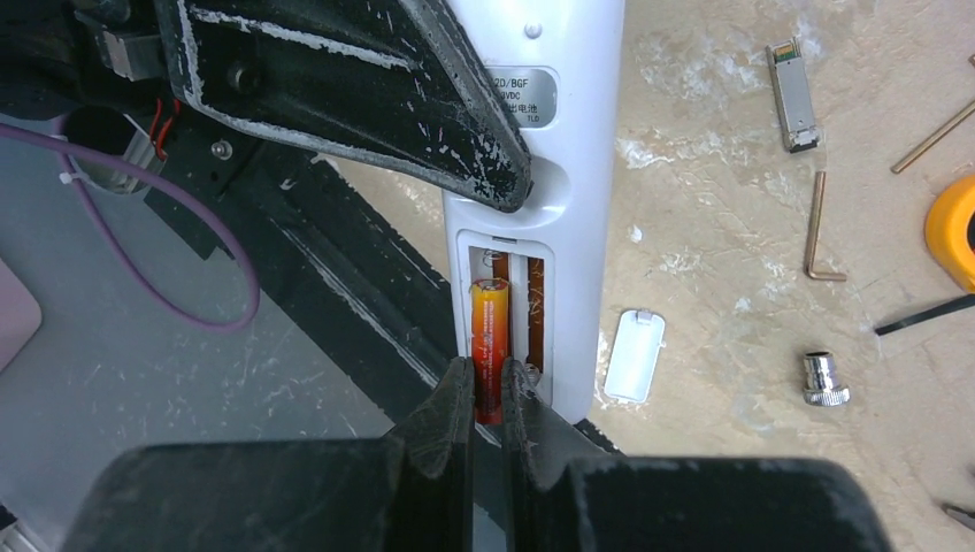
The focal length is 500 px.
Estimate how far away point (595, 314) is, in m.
0.137
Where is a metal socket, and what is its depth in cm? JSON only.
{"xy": [827, 393], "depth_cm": 28.2}
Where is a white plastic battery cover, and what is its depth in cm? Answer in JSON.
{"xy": [638, 342], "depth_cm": 31.5}
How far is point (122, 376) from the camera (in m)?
0.418
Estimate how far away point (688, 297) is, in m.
0.306
